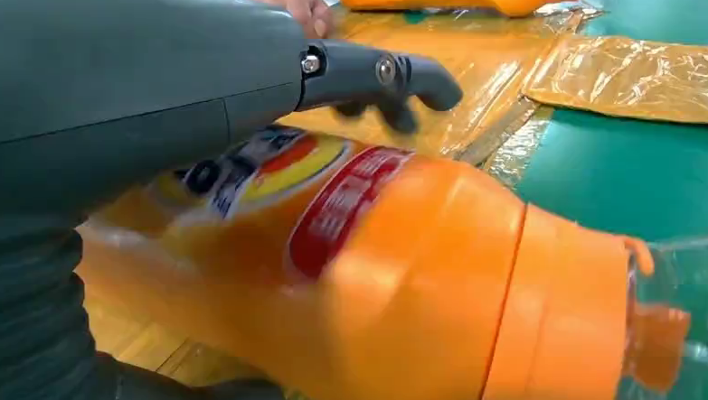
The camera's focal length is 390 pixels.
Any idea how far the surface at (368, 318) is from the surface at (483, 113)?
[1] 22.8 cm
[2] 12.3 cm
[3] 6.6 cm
[1] 22.8 cm
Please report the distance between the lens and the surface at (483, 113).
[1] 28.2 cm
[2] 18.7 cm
[1] 28.2 cm
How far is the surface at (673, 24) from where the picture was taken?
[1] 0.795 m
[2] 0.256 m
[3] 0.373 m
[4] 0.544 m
[3] 0.373 m
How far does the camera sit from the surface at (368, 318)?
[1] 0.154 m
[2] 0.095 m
[2] 0.095 m
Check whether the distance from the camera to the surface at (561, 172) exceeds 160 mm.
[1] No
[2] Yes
[2] Yes
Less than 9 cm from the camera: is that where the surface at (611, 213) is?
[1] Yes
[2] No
[2] No
